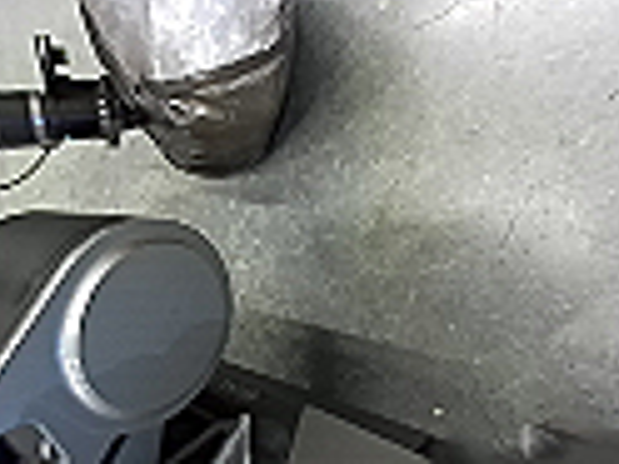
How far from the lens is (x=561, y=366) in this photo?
0.372 metres

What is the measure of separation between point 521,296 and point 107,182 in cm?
72.5

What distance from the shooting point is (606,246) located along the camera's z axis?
349mm

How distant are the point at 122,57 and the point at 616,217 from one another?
0.478 metres

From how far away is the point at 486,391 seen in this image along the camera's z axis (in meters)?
0.412

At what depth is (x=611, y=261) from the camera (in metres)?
0.346

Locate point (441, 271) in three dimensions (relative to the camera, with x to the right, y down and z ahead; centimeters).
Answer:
(12.9, 3.9, 43.6)

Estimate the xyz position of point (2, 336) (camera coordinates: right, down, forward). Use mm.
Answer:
(-157, 54, 238)

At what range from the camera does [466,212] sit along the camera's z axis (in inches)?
16.47

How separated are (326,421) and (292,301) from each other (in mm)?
246

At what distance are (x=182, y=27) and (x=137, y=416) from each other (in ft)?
1.106

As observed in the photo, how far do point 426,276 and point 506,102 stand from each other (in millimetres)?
179

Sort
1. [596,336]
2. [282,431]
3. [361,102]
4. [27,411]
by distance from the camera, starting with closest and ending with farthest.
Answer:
[27,411], [282,431], [596,336], [361,102]

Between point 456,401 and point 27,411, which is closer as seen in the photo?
point 27,411

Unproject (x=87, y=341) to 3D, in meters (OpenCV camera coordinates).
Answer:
(-0.119, 0.059, 0.248)

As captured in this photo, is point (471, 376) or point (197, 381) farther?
point (471, 376)

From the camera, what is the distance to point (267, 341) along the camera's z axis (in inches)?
23.27

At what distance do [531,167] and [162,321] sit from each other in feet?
1.049

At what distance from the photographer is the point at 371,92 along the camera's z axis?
0.477 metres

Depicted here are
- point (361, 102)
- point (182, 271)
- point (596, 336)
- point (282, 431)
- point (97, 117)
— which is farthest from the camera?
point (97, 117)

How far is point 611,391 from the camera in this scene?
1.146 ft

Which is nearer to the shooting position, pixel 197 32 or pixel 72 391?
pixel 72 391

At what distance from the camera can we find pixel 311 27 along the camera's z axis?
52.2cm
